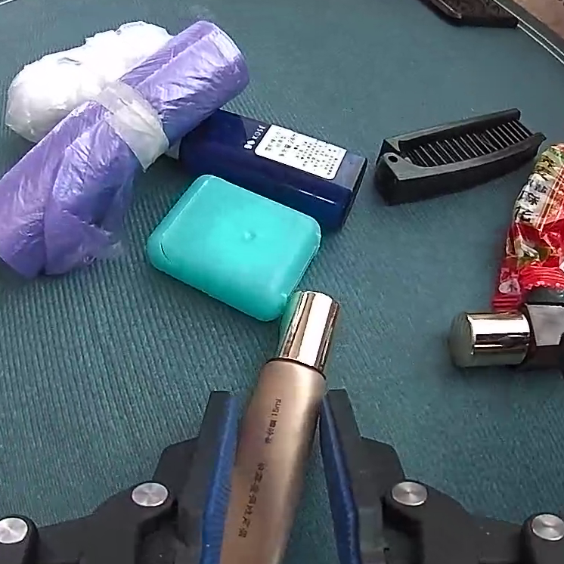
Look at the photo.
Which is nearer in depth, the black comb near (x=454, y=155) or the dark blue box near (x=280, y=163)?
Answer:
The closer one is the dark blue box.
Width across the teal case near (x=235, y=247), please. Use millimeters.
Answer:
I'd estimate 49 millimeters.
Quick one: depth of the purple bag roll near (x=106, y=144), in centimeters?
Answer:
13.6 centimeters, roughly.
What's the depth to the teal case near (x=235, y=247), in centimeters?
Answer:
It's about 14.8 centimeters away.
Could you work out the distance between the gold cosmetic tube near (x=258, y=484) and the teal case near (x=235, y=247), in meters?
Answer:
0.074 meters or so.
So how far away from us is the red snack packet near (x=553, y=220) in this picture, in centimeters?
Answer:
15.6 centimeters from the camera.
